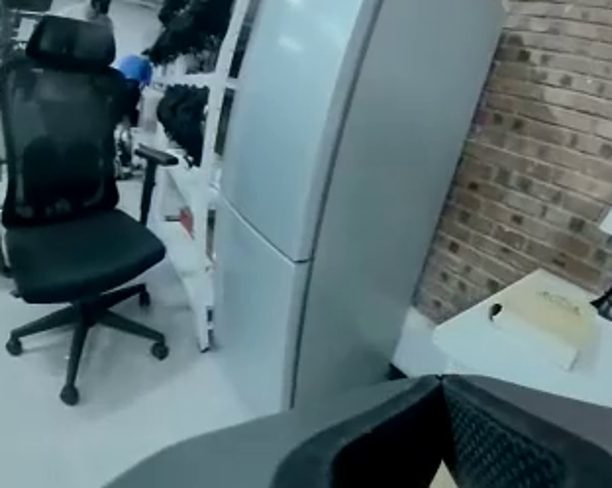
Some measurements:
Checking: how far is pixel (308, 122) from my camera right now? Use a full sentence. From the lens, pixel (308, 122) is about 23.1 in away.
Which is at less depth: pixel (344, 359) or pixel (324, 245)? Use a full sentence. Of pixel (324, 245) and pixel (344, 359), the one nearer the lens is pixel (324, 245).
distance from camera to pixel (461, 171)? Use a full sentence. Along the camera's viewing axis, pixel (461, 171) is 35.5 in out.
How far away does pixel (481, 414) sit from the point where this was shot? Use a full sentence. Along the camera's viewing axis, pixel (481, 414) is 2.7 in out.
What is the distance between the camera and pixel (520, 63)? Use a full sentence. From the viewpoint of this photo, pixel (520, 63) is 26.7 in away.
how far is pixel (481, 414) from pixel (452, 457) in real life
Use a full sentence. The straight-line distance between pixel (452, 457) and pixel (481, 414) is 1.3 in.
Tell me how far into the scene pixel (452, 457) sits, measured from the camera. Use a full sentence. The z-distance from the camera to pixel (452, 457) is 3.4 in.
